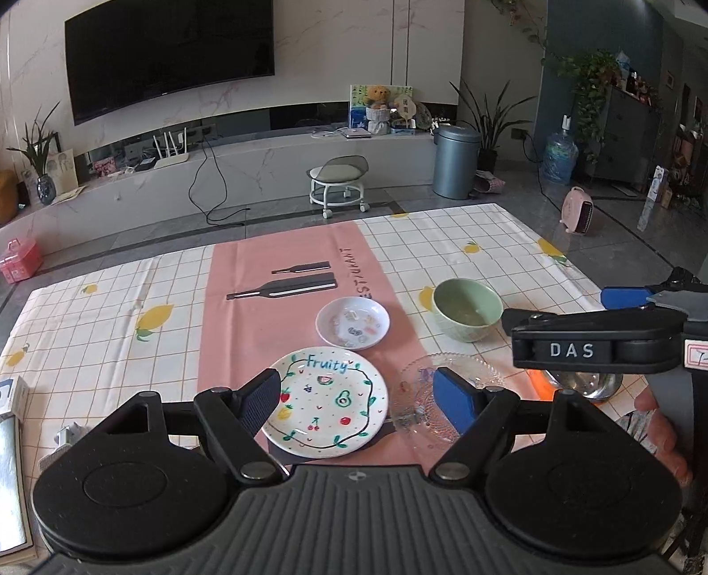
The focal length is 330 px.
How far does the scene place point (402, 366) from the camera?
40.5 cm

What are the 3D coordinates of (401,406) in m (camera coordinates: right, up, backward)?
(0.052, -0.131, -0.347)

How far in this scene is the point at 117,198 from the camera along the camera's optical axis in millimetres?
1451

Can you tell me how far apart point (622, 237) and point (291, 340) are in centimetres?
219.0

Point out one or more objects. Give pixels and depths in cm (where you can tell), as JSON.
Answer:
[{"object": "green bowl", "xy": [466, 314], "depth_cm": 46.4}, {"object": "steel bowl", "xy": [581, 383]}, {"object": "bin", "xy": [454, 161], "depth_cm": 169.2}, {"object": "pink runner", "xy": [282, 265], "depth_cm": 57.3}, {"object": "box", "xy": [10, 398]}, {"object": "stool", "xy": [338, 180], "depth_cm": 151.4}]

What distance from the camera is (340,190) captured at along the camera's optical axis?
156.8 cm

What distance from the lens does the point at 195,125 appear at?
5.211ft

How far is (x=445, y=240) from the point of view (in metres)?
0.648

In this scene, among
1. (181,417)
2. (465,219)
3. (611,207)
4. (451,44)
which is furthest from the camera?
(611,207)

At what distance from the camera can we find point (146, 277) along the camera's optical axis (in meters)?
0.547

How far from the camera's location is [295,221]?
1578 mm

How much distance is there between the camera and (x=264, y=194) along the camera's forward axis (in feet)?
5.678

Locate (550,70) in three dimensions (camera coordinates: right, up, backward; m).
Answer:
(1.518, 1.693, -1.823)

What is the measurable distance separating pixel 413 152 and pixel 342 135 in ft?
1.380

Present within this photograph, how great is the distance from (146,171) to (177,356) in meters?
1.546

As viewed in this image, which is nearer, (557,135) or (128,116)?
(128,116)

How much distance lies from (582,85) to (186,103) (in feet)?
9.440

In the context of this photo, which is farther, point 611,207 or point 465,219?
point 611,207
